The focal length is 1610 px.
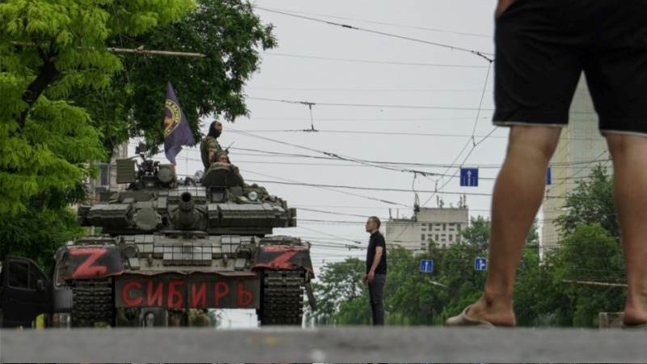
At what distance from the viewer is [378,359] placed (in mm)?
3324

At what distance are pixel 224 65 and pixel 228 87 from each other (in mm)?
710

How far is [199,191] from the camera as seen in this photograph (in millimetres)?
21766

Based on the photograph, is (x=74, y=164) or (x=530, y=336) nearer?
(x=530, y=336)

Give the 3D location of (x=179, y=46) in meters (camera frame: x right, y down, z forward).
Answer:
(-3.71, -3.50, 41.75)

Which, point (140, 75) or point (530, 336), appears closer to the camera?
point (530, 336)

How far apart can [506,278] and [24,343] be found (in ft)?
6.86

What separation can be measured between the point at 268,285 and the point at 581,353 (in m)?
16.0

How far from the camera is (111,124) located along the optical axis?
35469 millimetres

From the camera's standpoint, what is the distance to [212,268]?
1969 centimetres

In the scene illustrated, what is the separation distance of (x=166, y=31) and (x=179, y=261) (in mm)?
22541

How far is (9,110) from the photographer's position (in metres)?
25.7

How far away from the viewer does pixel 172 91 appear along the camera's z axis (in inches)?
1432

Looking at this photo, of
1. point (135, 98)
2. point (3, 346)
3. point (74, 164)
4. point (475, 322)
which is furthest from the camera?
point (135, 98)

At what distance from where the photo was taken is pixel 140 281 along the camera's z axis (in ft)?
63.1

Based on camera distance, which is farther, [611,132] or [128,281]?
[128,281]

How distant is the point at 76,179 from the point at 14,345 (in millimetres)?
25013

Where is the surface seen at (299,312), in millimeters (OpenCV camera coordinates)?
(-291, 1592, 19688)

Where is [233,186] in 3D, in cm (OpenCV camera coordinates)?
(-123, 6, 2202)

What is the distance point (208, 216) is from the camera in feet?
68.4

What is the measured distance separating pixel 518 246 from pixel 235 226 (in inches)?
632

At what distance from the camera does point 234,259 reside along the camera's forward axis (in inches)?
779

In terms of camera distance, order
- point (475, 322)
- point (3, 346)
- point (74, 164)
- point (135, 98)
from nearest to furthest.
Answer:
point (3, 346), point (475, 322), point (74, 164), point (135, 98)
